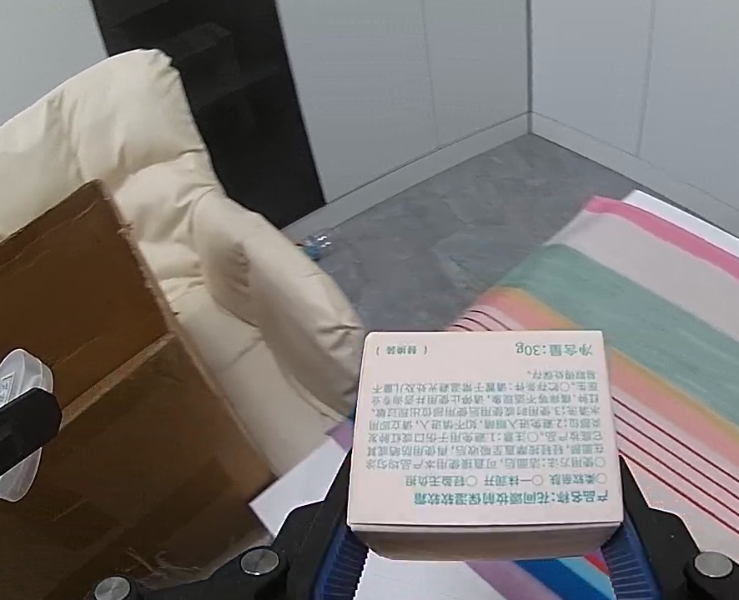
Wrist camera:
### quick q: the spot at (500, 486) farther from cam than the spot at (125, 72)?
No

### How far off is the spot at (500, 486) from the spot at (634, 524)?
The real-world distance between the spot at (634, 524) and the spot at (500, 486) is approximately 2.6 cm.

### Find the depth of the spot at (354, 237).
The distance from the camera to the spot at (354, 237) is 138.0 cm.

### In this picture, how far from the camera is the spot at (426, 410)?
From the viewpoint of this photo, the spot at (426, 410) is 9.9 cm away.

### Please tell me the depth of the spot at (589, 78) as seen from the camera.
The camera depth at the spot at (589, 78) is 127.9 cm.

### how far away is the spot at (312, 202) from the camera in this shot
In this image, the depth of the spot at (312, 202) is roughly 135.2 cm.

